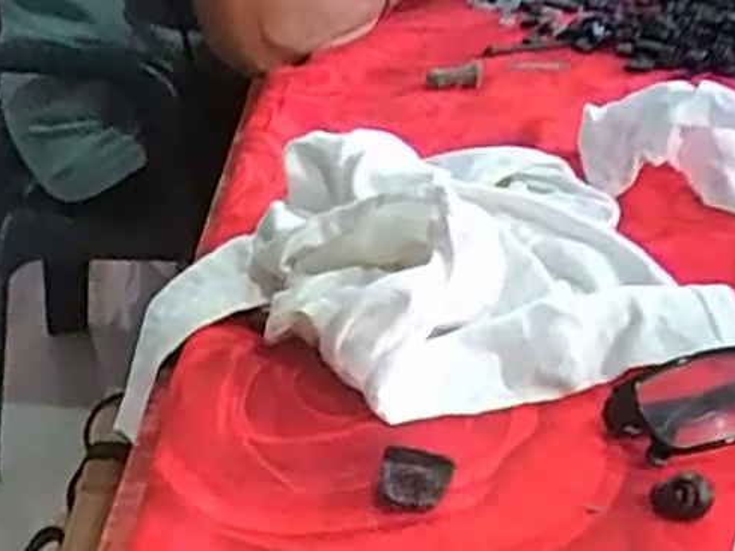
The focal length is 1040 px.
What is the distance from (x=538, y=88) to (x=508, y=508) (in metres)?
0.465

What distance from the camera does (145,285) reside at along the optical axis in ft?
9.386

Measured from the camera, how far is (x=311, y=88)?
0.784 m

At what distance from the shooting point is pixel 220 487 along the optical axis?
0.364 m

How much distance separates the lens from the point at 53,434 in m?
1.306

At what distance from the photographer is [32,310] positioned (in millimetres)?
1546

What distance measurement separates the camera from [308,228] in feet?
1.509

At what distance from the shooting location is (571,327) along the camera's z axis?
0.417 meters

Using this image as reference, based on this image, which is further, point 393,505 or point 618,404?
point 618,404

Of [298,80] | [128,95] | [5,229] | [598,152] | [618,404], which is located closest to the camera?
[618,404]

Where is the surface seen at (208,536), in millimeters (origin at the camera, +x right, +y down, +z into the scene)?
(-52, 86, 341)

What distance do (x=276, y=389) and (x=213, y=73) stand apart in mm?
546

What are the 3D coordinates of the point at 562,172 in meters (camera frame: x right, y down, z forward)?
(0.106, -0.056, 0.571)

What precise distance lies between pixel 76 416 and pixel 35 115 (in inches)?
17.75

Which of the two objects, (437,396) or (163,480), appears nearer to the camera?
(163,480)

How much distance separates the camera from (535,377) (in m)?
0.415

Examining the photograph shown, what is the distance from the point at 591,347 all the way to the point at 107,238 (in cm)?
68.6

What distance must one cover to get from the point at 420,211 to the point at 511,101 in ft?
1.070

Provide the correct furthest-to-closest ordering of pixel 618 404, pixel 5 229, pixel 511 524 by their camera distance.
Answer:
pixel 5 229 → pixel 618 404 → pixel 511 524

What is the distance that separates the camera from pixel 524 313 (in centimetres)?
42.5

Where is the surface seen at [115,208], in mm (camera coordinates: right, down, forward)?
(-242, -64, 993)

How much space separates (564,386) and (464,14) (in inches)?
24.04

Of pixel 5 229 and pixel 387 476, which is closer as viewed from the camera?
pixel 387 476
